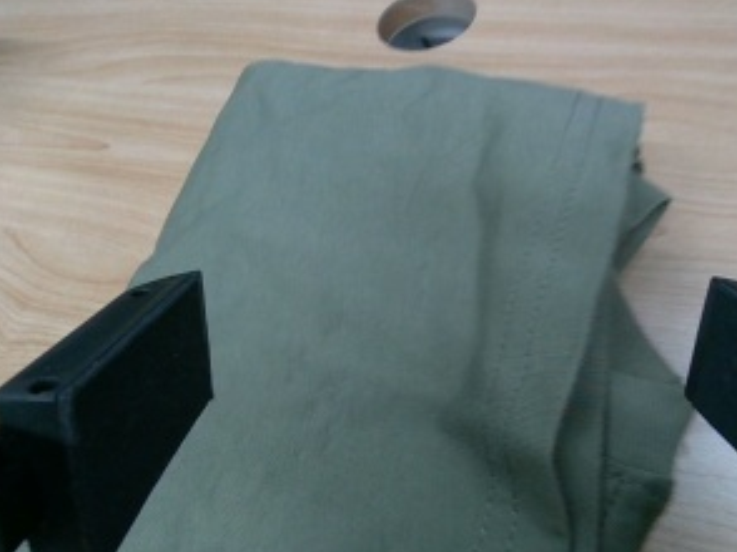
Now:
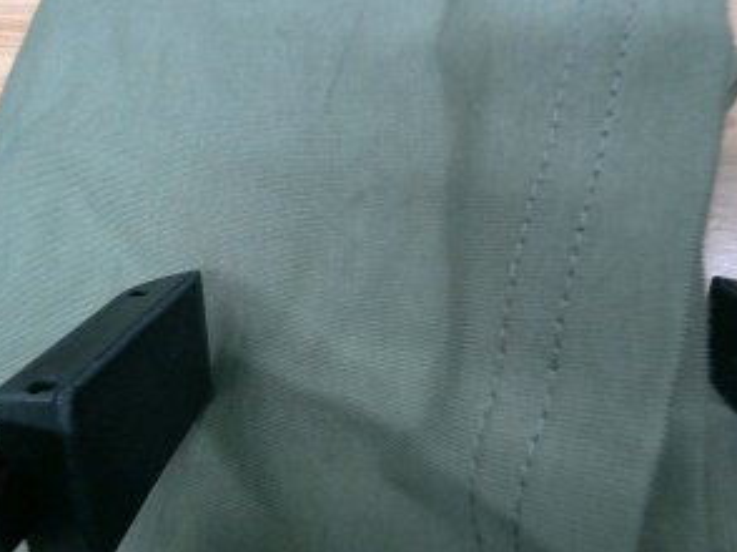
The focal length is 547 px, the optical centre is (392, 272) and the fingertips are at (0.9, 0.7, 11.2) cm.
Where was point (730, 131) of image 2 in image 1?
[660, 238]
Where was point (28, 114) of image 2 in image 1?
[208, 200]
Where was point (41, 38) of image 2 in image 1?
[217, 151]
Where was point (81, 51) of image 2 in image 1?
[246, 162]
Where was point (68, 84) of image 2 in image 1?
[238, 182]
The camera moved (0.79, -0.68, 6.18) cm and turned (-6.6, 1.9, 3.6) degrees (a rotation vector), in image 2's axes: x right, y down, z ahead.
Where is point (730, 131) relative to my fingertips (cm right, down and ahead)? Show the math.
Match in image 1: (660, 238)
Lens distortion: small
Corrected for the turn = (660, 238) rotated by (6.6, -1.9, -3.6) degrees = (637, 159)
Shift in x = 637 − 730 = -93 px
Pixels from centre = 637 − 392 = 245 px
Depth = (focal length × move right − pixels from centre × move ahead) ÷ shift = (547 × 0.79 − 245 × 6.18) ÷ (-93) = (432.13 − 1514.1) ÷ (-93) = -1081.97 ÷ (-93) = 11.6 cm
Right of the camera = (x − centre x) × depth ÷ focal length = (730 − 392) × 11.6 ÷ 547 = 7.2 cm
Down from the camera = (y − centre y) × depth ÷ focal length = (131 − 272) × 11.6 ÷ 547 = -3.0 cm
Offset = (right, down, depth) − fingertips = (7.2, -3.0, 11.6) − (0.9, 0.7, 11.2) = (6.3, -3.7, 0.4) cm
Is that point where the fingertips would close? no
